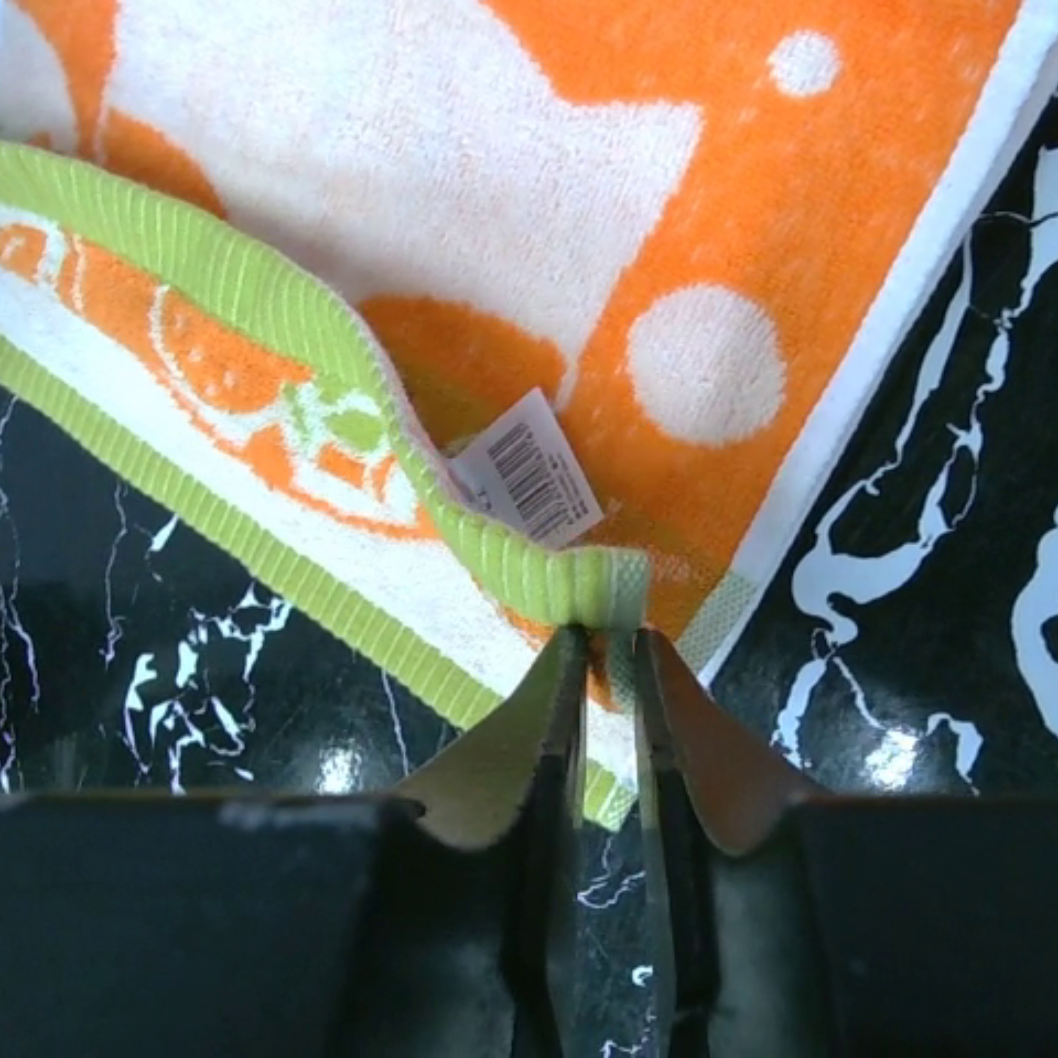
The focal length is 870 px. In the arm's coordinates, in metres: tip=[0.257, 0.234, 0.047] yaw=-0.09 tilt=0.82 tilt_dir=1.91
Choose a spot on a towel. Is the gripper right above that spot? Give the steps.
Towel: at (490, 314)
Going straight down, the gripper lands at: (617, 645)
Offset right in the image ≈ -0.038 m
Offset up in the image ≈ 0.061 m
Image right, in the arm's axes = (cos(yaw), sin(yaw)) = (cos(-0.09), sin(-0.09)) = (0.996, -0.090)
Image up, in the arm's axes = (-sin(yaw), cos(yaw)) = (0.090, 0.996)
Move = offset right × image right + offset up × image up = -0.038 × (0.996, -0.090) + 0.061 × (0.090, 0.996) = (-0.032, 0.064) m
Goal = tip + move = (0.257, 0.234) + (-0.032, 0.064) = (0.225, 0.298) m
Length of the move = √((-0.032)² + 0.064²) = 0.072 m
Lined up (within 0.02 m)? 0.072 ≥ 0.02, so no
